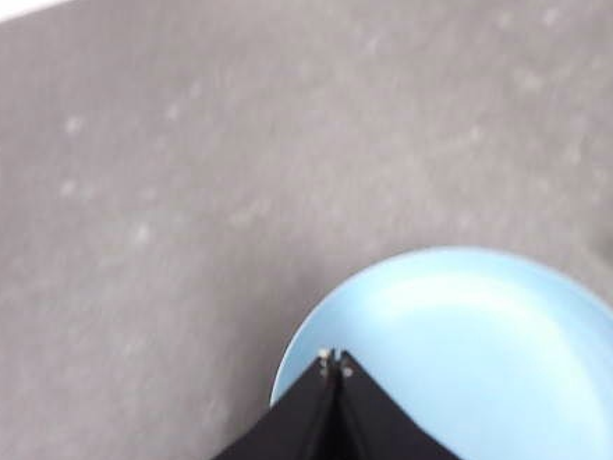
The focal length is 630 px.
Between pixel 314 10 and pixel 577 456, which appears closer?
pixel 577 456

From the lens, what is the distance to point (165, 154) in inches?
19.81

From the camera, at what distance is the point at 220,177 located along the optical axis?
479 millimetres

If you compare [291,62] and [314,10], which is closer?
[291,62]

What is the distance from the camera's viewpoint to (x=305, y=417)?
99 millimetres

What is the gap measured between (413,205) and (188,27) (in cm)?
30.7

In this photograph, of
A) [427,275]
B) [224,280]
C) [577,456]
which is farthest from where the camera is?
[224,280]

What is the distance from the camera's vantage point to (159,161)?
49.8 centimetres

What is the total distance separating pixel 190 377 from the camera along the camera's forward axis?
14.68 inches

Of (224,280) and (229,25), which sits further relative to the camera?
(229,25)

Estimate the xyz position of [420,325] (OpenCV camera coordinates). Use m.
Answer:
(0.067, 0.056, 0.369)

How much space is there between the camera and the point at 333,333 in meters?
0.363

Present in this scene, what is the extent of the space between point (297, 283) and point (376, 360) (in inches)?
3.09

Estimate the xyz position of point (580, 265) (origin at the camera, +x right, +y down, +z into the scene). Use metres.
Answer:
(0.172, 0.022, 0.391)

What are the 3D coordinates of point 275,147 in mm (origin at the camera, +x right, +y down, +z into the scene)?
(-24, -64, 494)

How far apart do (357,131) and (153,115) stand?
6.78 inches

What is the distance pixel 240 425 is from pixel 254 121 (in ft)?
0.841

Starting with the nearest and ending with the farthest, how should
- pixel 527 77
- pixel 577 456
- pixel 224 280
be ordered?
1. pixel 577 456
2. pixel 224 280
3. pixel 527 77

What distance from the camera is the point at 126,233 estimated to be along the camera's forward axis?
0.453 meters

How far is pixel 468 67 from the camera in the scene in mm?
530

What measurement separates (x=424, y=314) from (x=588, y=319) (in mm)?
91

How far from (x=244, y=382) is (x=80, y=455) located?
3.75 inches

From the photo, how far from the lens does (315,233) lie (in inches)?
17.07
